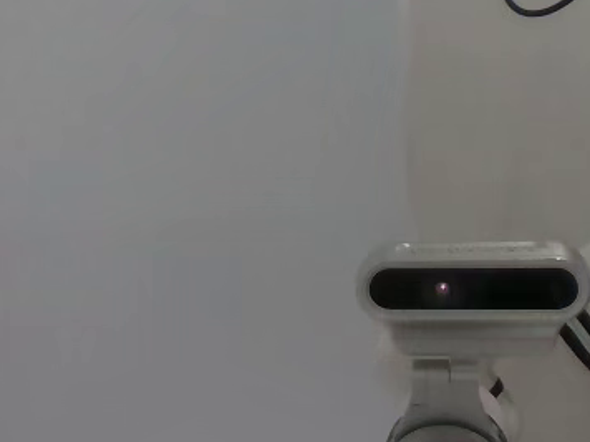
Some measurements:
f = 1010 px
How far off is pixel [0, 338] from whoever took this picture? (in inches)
34.0 in
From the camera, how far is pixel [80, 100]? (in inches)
34.1 in
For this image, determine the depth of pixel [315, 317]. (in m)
0.831 m
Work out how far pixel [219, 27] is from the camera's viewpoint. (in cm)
85.2 cm
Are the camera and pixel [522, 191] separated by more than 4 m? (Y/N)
N
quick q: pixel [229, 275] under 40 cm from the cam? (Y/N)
N
